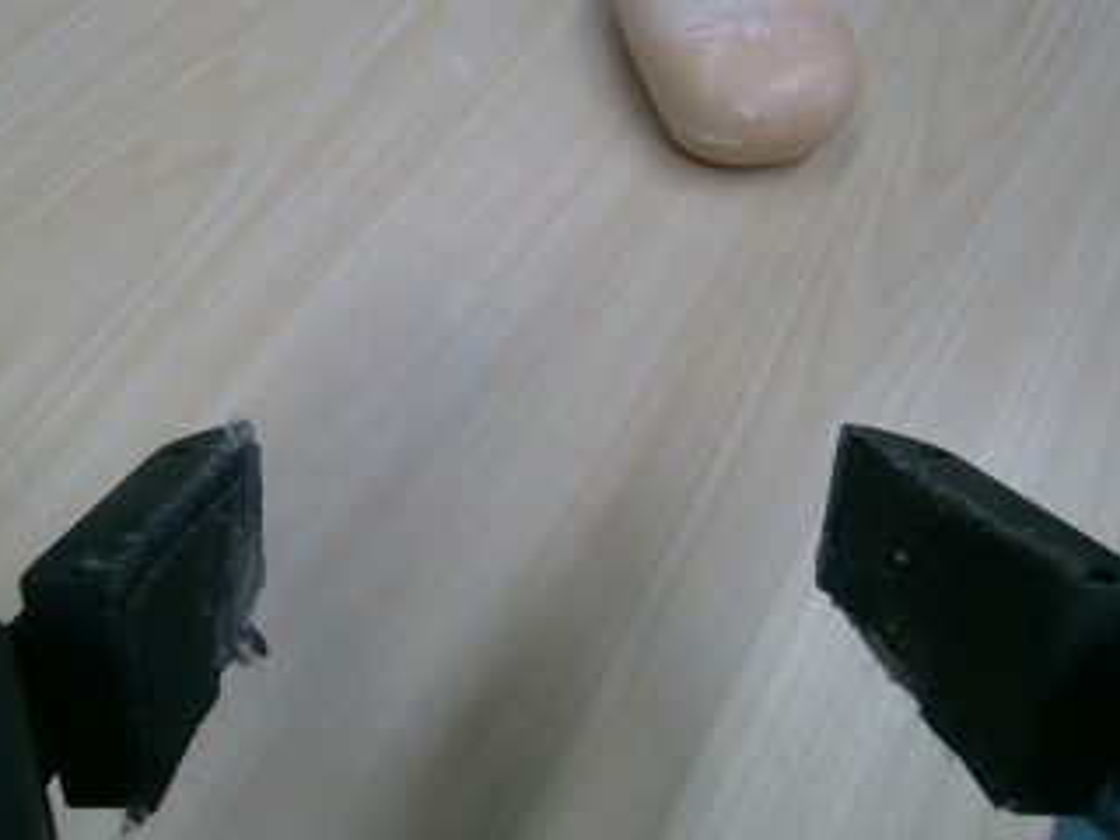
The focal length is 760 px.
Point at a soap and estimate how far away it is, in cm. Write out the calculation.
Pixel: (747, 61)
Edge pixels: (645, 84), (859, 84)
Apparent span = 859 - 645 = 214 px
Physical span ≈ 5.4 cm
Distance from the camera = focal length × physical span / apparent span = 760 × 5.4 / 214 = 19.2 cm
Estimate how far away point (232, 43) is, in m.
0.23
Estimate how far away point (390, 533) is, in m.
0.16
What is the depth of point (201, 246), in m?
0.20
